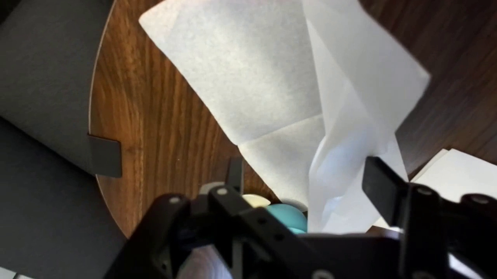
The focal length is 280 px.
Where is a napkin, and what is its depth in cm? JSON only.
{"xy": [268, 73], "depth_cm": 19.8}
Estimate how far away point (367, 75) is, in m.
0.196
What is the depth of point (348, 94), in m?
0.202
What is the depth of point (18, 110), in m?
1.037
